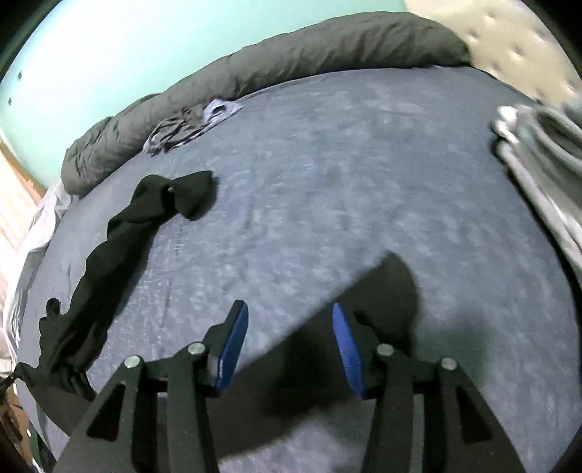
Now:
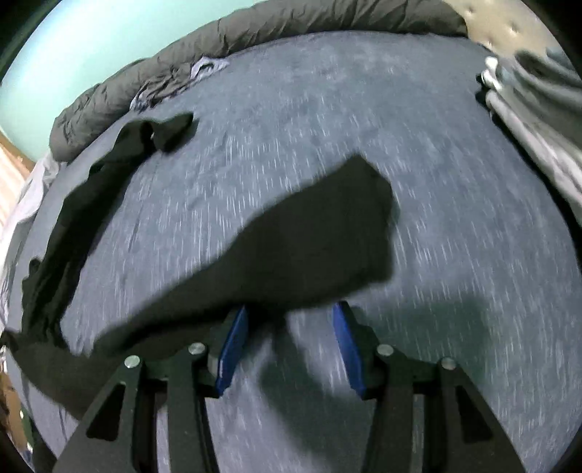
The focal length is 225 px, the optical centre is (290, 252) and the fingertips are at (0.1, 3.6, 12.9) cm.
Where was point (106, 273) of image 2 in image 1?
[139, 342]
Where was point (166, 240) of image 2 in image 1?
[204, 322]
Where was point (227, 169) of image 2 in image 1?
[259, 251]
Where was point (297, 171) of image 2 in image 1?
[332, 262]
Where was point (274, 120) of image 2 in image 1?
[300, 191]
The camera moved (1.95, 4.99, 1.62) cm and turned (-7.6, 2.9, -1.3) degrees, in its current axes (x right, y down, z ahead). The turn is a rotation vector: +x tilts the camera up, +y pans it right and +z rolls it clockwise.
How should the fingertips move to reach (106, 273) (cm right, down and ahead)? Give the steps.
Match in image 1: (139, 342)
Lens distortion: too large to triangulate
Depth by eye ≈ 19.0 cm
Right of the camera ≈ -20.9 cm
Down from the camera ≈ 2.4 cm
From the fingertips = (right, down, depth) - fingertips = (-20.9, 2.4, 19.0) - (0.1, 3.6, 12.9) = (-21.0, -1.2, 6.1) cm
Between the fingers? no
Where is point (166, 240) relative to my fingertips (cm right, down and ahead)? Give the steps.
Match in image 1: (204, 322)
Lens distortion: too large to triangulate
Depth by eye ≈ 18.2 cm
Right of the camera ≈ -11.2 cm
Down from the camera ≈ -1.1 cm
From the fingertips = (right, down, depth) - fingertips = (-11.2, -1.1, 18.2) - (0.1, 3.6, 12.9) = (-11.3, -4.7, 5.3) cm
Between the fingers? no
